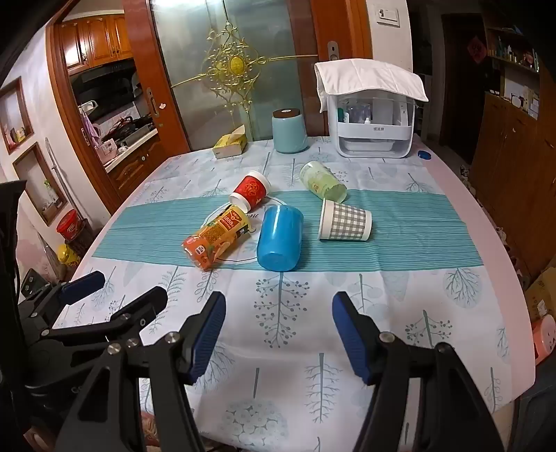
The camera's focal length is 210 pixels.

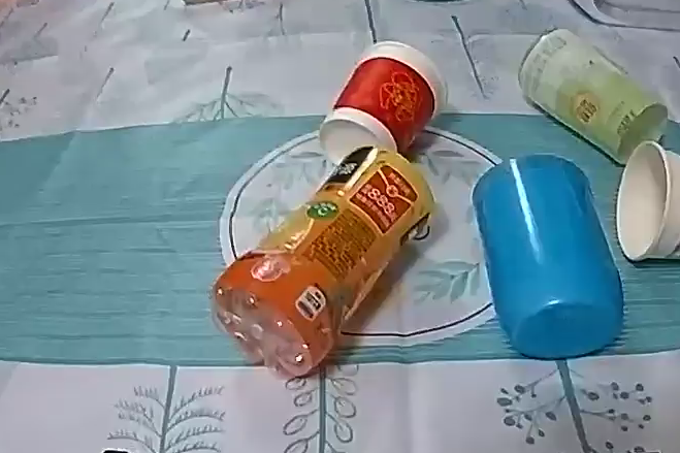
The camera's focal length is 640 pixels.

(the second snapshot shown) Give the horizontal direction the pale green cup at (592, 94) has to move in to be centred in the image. Left.
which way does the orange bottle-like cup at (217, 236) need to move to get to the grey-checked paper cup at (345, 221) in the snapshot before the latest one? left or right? Right.
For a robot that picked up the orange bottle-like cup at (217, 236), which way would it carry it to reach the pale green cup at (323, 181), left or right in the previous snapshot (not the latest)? Right.
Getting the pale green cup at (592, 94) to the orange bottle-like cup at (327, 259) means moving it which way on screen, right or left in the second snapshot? Left.
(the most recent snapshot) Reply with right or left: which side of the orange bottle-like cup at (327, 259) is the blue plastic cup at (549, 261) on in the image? Right.
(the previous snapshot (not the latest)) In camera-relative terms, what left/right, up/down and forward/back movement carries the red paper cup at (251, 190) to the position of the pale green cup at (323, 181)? Right 14.8 cm; up 1.5 cm; back 2.0 cm.
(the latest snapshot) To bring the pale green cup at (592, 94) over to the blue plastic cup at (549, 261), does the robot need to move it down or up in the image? Down.
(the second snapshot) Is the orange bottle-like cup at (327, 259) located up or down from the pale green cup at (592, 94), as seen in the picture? Down.
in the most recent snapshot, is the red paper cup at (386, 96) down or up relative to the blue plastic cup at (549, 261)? Up.
